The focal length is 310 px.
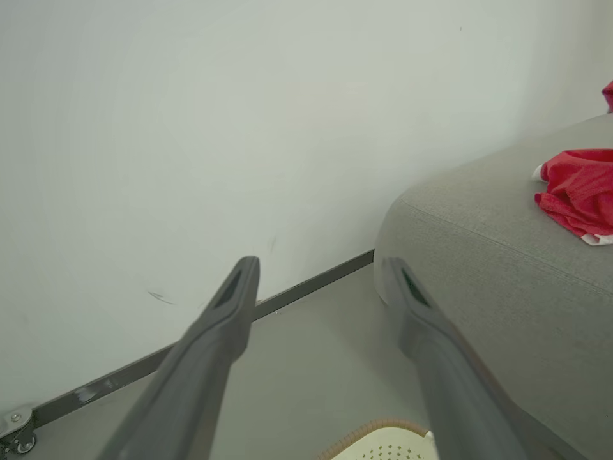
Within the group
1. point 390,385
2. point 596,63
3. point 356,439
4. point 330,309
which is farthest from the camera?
point 596,63

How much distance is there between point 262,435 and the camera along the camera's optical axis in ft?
1.83

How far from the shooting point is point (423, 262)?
0.52m

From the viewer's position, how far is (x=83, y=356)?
2.024 feet

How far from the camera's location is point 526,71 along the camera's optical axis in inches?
37.78

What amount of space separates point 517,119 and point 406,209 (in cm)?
84.4

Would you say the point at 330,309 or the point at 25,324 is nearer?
the point at 25,324

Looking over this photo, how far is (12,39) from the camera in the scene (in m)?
0.40

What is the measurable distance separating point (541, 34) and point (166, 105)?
1.15 m

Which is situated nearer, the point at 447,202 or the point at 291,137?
the point at 447,202

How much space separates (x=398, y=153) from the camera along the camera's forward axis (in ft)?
2.73

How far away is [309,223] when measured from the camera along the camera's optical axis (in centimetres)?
77.8

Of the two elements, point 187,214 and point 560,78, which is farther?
point 560,78

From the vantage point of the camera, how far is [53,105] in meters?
0.45

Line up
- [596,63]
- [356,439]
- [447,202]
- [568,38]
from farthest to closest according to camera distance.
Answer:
[596,63], [568,38], [447,202], [356,439]

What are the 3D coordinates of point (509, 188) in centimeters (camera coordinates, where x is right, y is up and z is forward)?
(32.7, 6.6, 47.7)

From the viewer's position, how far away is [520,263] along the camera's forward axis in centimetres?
38.4

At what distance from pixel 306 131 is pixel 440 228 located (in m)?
0.35

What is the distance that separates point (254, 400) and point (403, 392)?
28.8 centimetres

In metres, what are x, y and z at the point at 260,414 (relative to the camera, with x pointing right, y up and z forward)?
(-0.086, -0.344, 0.592)

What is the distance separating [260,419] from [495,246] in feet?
1.66

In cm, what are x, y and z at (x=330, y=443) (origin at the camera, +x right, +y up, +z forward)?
(4.1, -36.2, 53.0)

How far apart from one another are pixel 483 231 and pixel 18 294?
741 millimetres
